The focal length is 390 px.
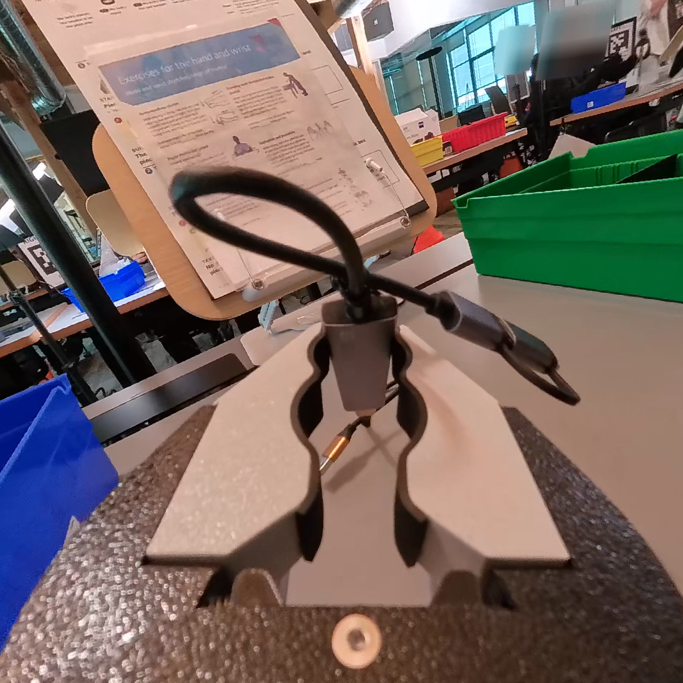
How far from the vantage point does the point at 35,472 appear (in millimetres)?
232

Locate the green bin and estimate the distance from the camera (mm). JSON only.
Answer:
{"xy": [627, 226], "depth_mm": 325}

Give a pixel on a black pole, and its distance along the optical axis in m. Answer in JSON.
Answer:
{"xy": [17, 180], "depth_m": 0.674}

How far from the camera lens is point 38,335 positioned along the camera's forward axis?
1445mm

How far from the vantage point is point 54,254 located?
0.718m

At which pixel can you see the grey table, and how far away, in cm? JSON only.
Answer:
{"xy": [652, 460], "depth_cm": 19.8}

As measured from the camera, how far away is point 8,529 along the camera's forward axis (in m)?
0.186

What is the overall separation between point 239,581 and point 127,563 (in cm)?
1.9

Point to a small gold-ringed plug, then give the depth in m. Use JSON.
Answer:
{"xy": [337, 447], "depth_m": 0.279}

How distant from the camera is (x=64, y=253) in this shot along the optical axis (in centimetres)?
72.2

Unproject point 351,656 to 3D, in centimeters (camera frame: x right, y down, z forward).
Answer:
(0.1, 4.2, 4.9)

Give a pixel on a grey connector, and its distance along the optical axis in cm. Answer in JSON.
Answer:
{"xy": [490, 333], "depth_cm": 11.9}

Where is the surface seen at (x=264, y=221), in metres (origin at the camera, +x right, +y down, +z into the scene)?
(-0.081, -0.126, 0.440)

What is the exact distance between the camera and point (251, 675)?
1.75 inches

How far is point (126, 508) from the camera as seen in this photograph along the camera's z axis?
0.232 feet

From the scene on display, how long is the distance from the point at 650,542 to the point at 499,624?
0.171 m

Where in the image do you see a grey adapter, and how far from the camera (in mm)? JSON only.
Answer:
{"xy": [358, 363], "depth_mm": 133}

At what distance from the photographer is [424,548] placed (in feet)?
0.223
